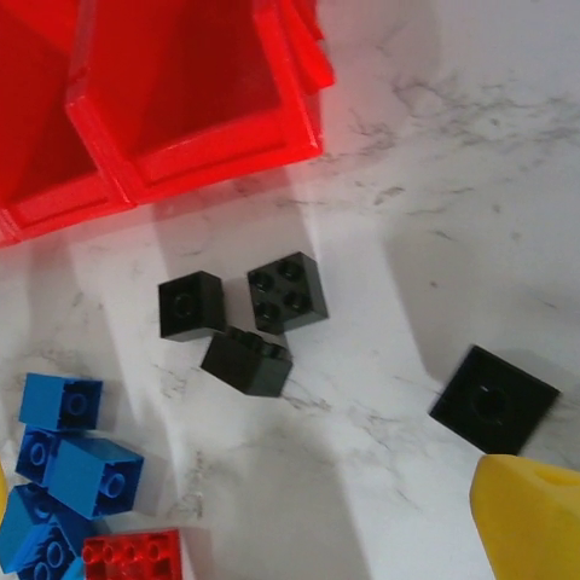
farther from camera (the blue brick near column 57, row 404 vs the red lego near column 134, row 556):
The blue brick
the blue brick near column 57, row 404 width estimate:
3 centimetres
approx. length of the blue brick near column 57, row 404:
5 centimetres
